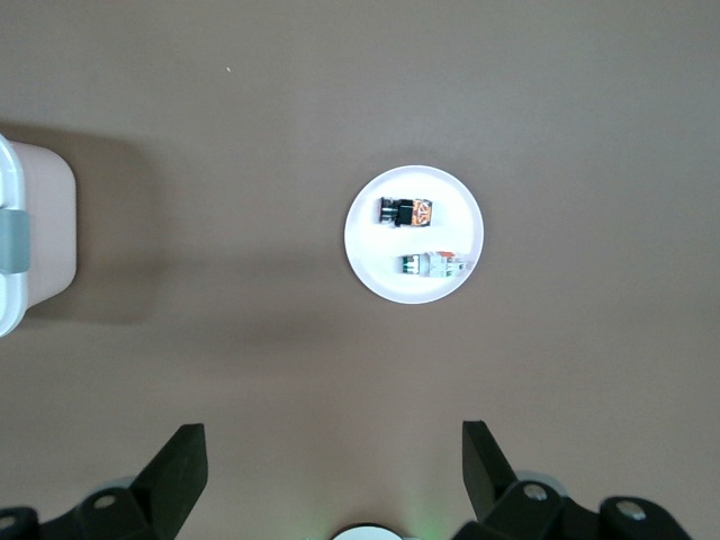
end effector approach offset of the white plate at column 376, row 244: 17.2 inches.
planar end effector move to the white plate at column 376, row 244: 1.3 inches to the right, 1.8 inches up.
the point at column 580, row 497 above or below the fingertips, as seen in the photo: Below.
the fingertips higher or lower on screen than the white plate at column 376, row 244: Lower.
